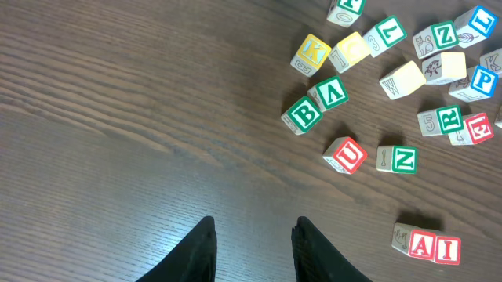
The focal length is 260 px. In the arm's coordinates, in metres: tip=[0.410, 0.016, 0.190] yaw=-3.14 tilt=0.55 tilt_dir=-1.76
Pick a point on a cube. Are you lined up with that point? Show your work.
Cube: pixel (436, 38)
Spot straight below the gripper: (231, 185)
Gap right in the image ≈ 0.231 m
Gap up in the image ≈ 0.171 m
Image right, in the arm's axes = (cos(yaw), sin(yaw)) = (cos(-3.14), sin(-3.14)) = (-1.000, -0.002)
Image up, in the arm's axes = (-sin(yaw), cos(yaw)) = (0.002, -1.000)
Move = gap right · image right + gap up · image up = 0.231 · (-1.000, -0.002) + 0.171 · (0.002, -1.000) = (-0.231, -0.171) m
Target = tip + move = (0.410, 0.016) + (-0.231, -0.171) = (0.179, -0.155) m
Distance to move = √((-0.231)² + (-0.171)²) = 0.287 m
Lined up (within 0.02 m)? 0.287 ≥ 0.02, so no
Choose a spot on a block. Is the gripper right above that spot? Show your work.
Block: pixel (312, 53)
Spot straight below the gripper: (231, 185)
Gap right in the image ≈ 0.083 m
Gap up in the image ≈ 0.144 m
Image right, in the arm's axes = (cos(yaw), sin(yaw)) = (cos(-3.14), sin(-3.14)) = (-1.000, -0.002)
Image up, in the arm's axes = (-sin(yaw), cos(yaw)) = (0.002, -1.000)
Move = gap right · image right + gap up · image up = 0.083 · (-1.000, -0.002) + 0.144 · (0.002, -1.000) = (-0.083, -0.144) m
Target = tip + move = (0.410, 0.016) + (-0.083, -0.144) = (0.327, -0.128) m
Distance to move = √((-0.083)² + (-0.144)²) = 0.166 m
Lined up (within 0.02 m)? 0.166 ≥ 0.02, so no
